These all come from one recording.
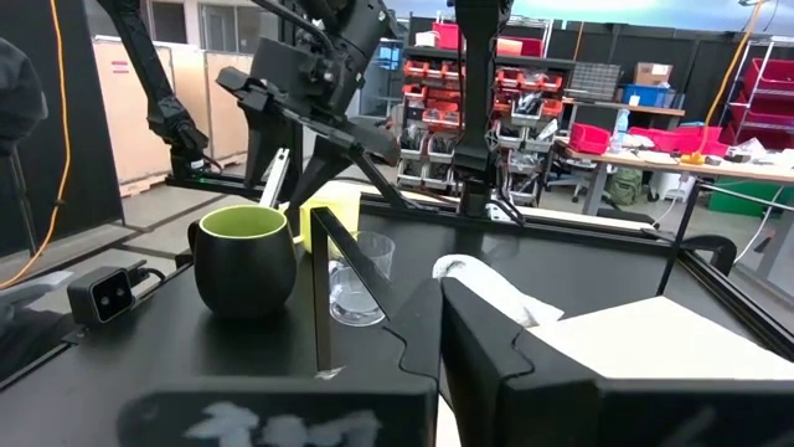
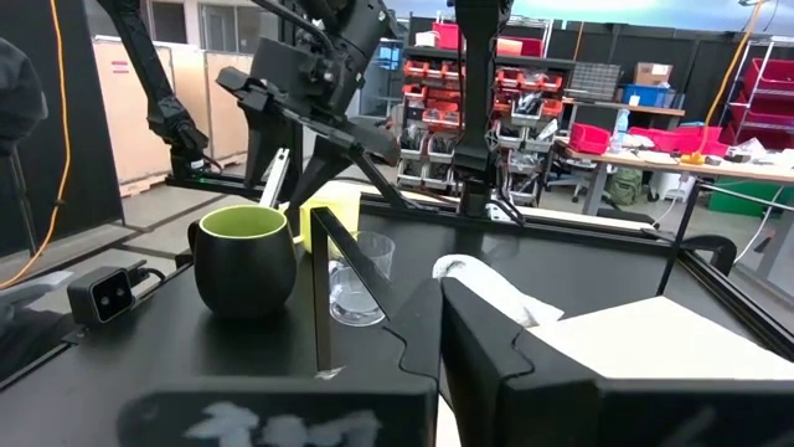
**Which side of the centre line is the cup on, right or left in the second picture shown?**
left

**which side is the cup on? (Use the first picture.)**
left

